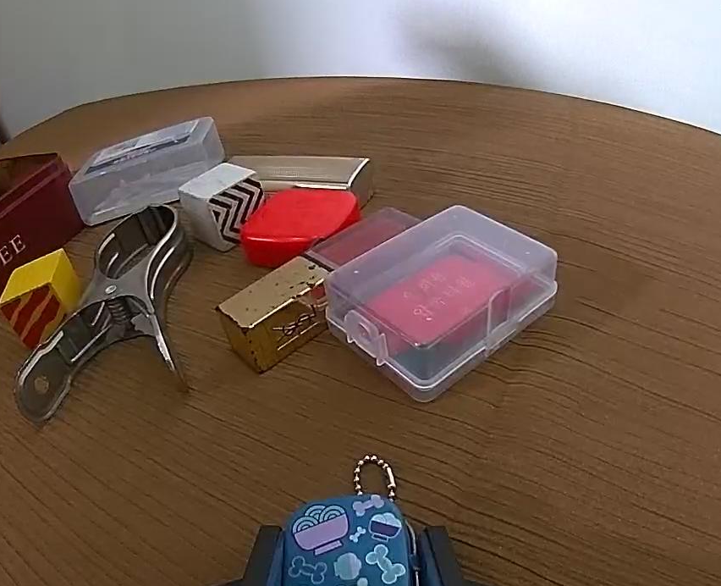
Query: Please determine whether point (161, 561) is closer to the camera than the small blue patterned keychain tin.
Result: No.
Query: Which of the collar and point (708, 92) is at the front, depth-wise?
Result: Can't see any collar.
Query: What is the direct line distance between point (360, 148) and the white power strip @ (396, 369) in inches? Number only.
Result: Not in frame.
